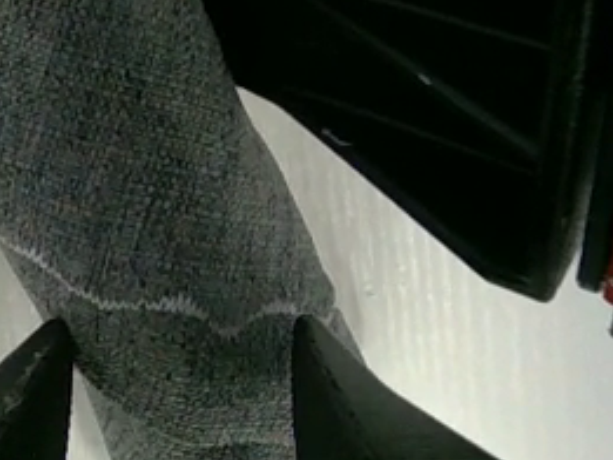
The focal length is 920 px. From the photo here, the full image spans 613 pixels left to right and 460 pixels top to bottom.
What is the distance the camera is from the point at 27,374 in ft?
0.357

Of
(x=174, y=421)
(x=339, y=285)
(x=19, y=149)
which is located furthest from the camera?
(x=339, y=285)

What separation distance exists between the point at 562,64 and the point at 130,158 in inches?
2.56

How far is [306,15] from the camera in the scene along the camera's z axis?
12.5 cm

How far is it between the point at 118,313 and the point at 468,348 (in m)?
0.101

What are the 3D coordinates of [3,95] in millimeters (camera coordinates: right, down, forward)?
(-42, -19, 125)

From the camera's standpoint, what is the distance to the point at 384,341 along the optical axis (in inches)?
8.13

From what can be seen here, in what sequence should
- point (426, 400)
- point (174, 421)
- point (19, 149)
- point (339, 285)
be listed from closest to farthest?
1. point (19, 149)
2. point (174, 421)
3. point (339, 285)
4. point (426, 400)

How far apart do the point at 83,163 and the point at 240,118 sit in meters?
0.026

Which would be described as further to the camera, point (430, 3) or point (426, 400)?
point (426, 400)

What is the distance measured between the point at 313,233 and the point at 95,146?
6.9 centimetres

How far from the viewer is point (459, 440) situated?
0.093 metres

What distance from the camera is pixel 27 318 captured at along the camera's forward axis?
0.172 metres

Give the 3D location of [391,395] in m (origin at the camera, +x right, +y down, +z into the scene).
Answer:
(0.009, 0.018, 0.106)

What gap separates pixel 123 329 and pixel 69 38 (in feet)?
0.152

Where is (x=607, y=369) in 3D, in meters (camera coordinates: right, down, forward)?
(0.072, 0.034, 0.235)

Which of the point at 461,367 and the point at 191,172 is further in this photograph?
the point at 461,367

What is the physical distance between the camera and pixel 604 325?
0.230 meters

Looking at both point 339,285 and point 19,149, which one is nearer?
point 19,149

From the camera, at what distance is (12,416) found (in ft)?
0.311

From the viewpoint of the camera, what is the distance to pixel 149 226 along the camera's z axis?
136 mm

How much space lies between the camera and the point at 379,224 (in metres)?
0.195
